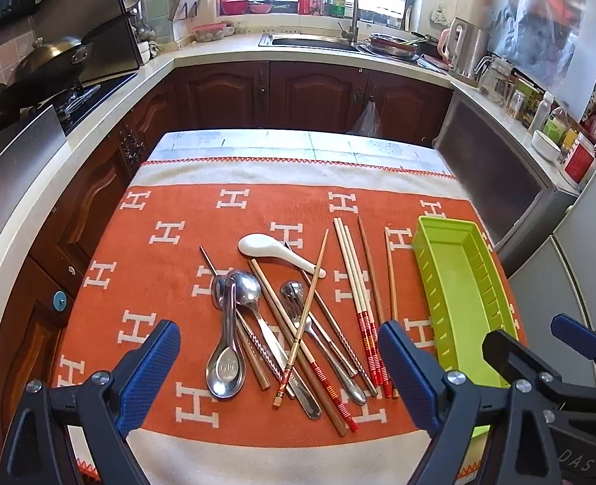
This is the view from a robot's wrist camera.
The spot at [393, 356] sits 10cm from the camera.
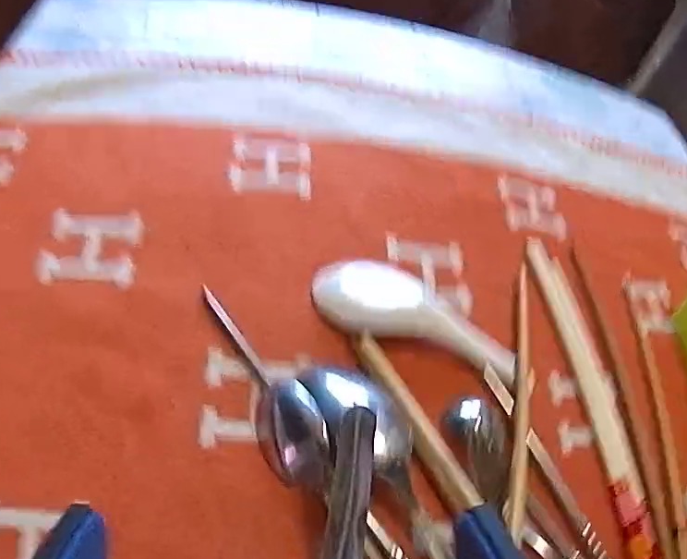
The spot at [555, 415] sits 27cm from the camera.
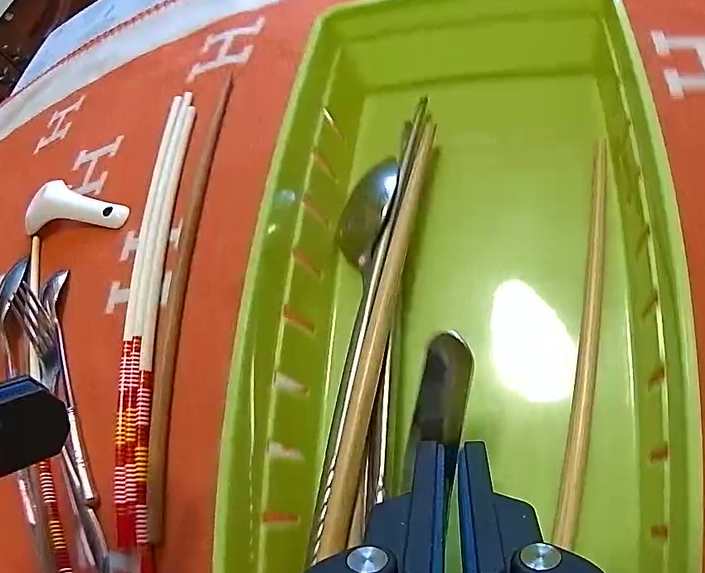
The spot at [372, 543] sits 8cm from the camera.
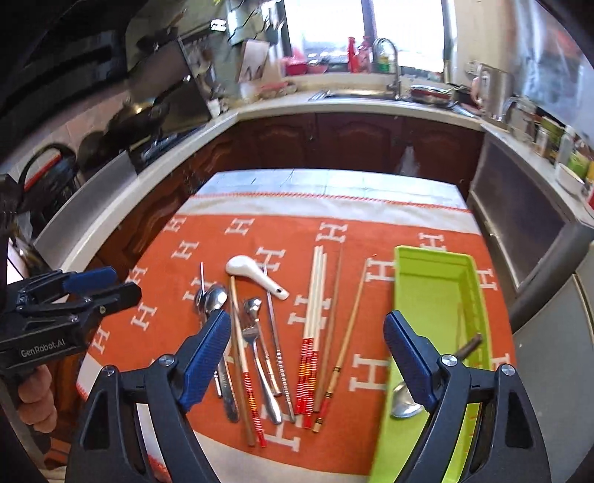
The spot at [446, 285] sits 28cm from the camera.
